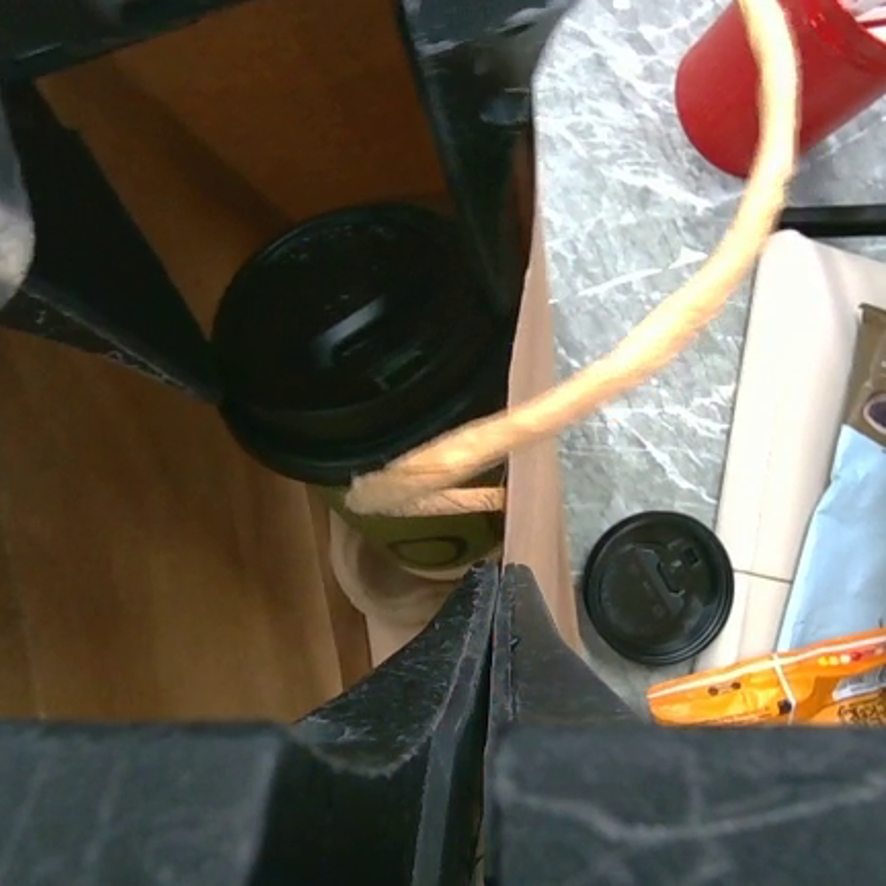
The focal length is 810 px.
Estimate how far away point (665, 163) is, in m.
0.542
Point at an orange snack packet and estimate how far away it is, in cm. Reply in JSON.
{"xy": [866, 677], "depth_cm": 46.4}
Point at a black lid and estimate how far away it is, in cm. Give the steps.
Location: (657, 581)
Opposite edges: (606, 640), (713, 533)
Size in the image = √((713 − 606)² + (640 − 533)²) = 151 px
True size ≈ 9.1 cm
Depth = focal length × true size ÷ size in the image = 810 × 9.1 ÷ 151 = 48.8 cm
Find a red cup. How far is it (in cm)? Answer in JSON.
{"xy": [852, 68], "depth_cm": 43.3}
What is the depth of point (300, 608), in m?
0.358
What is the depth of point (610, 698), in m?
0.086
